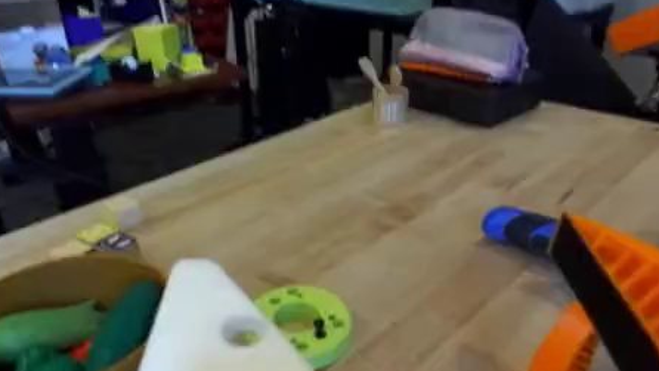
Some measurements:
From where the camera stands, is the holder at (x=333, y=321) or the point at (x=347, y=220) closer?
The holder at (x=333, y=321)
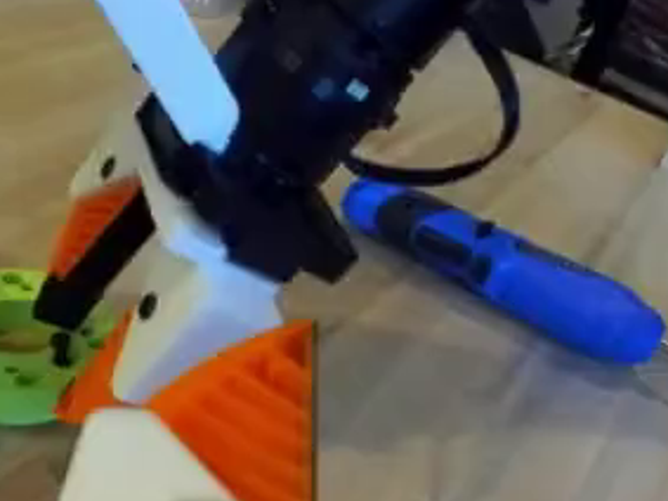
From where the camera stands, is the point at (x=24, y=124) or the point at (x=241, y=492) closer?
The point at (x=241, y=492)
